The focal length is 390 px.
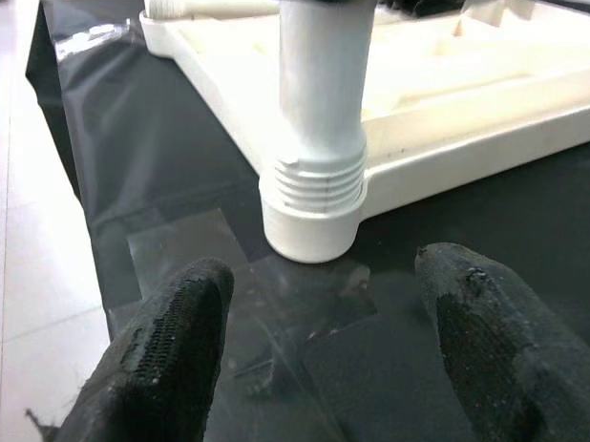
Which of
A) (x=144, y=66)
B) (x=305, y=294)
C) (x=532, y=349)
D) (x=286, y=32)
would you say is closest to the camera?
(x=532, y=349)

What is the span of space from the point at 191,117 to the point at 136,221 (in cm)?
11.4

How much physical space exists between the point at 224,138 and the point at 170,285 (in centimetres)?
21.6

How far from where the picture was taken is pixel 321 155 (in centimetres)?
15.9

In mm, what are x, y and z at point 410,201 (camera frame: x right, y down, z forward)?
(68, -11, 226)

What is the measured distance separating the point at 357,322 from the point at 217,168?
139 millimetres

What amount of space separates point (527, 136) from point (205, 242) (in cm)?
21.1

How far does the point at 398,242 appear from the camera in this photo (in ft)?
0.711

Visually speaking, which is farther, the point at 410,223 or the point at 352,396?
the point at 410,223

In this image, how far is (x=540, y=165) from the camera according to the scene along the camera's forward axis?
0.272 meters

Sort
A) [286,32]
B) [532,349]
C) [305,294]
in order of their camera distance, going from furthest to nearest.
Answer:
[305,294] → [286,32] → [532,349]

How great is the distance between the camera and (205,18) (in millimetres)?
384

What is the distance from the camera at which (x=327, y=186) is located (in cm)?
16.6

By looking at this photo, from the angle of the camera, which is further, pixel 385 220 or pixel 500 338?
pixel 385 220

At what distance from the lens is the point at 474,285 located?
73mm

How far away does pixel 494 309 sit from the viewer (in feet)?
0.219

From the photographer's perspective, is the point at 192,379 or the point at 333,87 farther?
the point at 333,87

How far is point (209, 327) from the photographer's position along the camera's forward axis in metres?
0.079

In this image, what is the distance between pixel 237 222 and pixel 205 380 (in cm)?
15.1

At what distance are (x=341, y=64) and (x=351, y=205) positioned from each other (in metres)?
0.067

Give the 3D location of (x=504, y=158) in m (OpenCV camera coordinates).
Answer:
(0.136, -0.040, 0.246)

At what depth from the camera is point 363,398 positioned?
0.159 metres

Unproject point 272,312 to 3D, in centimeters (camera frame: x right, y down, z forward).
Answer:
(-1.1, 4.5, 18.4)
